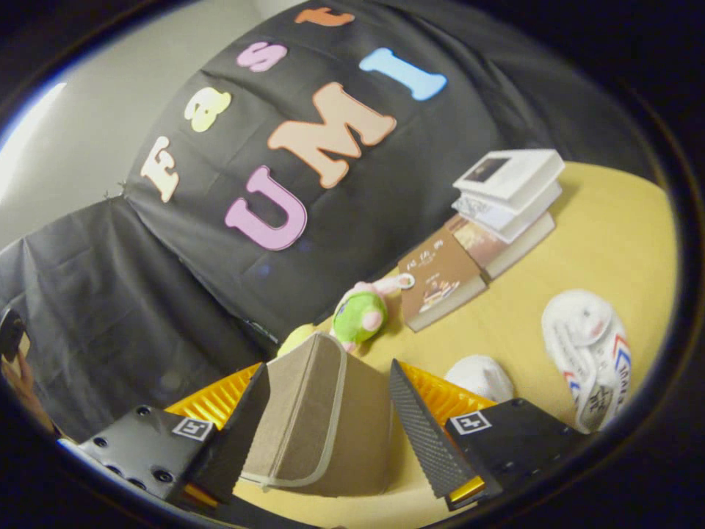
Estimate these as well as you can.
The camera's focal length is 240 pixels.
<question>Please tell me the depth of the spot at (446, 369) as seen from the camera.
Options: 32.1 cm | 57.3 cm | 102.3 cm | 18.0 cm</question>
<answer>32.1 cm</answer>
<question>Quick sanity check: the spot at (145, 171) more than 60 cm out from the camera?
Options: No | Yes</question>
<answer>Yes</answer>
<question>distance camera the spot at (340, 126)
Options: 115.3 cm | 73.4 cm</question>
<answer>73.4 cm</answer>
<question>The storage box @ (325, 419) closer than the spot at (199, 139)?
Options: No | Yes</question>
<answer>Yes</answer>
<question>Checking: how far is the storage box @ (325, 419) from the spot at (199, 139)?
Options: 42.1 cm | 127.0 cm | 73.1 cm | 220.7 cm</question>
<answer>127.0 cm</answer>
